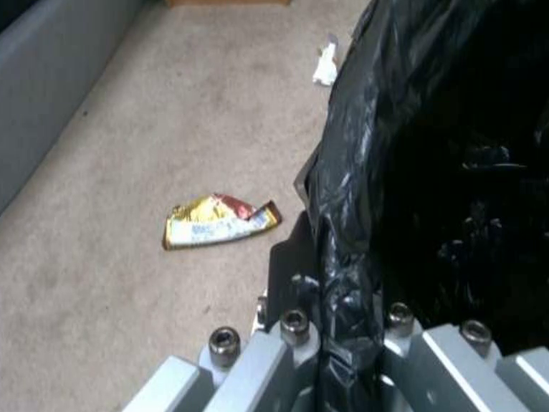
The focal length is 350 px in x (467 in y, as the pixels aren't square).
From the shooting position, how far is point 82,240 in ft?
2.141

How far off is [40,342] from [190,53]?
659 mm

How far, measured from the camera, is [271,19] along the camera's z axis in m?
1.030

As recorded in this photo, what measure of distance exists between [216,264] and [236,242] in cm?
4.6

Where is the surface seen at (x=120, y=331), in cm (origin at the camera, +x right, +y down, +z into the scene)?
(-23.8, 14.6, 53.8)

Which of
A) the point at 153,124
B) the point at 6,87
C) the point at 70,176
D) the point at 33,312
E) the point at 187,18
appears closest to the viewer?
the point at 33,312

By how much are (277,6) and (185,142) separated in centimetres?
49.4

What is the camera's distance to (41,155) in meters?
0.788

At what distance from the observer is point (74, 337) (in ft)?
1.779

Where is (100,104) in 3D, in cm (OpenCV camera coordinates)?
(-43.7, -18.9, 89.3)

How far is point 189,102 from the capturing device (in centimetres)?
85.4

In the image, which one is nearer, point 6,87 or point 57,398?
point 57,398

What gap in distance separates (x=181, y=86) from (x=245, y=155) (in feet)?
0.935

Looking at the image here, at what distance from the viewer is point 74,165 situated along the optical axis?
0.776 m

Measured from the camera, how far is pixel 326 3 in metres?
1.045

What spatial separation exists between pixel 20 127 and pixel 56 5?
0.220 metres

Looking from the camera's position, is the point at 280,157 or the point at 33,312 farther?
the point at 280,157

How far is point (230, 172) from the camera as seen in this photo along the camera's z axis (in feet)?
2.315

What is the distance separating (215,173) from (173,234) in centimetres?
14.3

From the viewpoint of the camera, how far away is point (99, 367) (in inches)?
20.06

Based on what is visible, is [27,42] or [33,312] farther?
[27,42]

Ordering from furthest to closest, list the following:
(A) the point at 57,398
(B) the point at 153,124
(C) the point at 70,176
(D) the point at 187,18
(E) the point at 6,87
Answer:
(D) the point at 187,18
(B) the point at 153,124
(C) the point at 70,176
(E) the point at 6,87
(A) the point at 57,398

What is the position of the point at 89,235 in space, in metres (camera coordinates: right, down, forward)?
(-0.345, 0.042, 0.657)
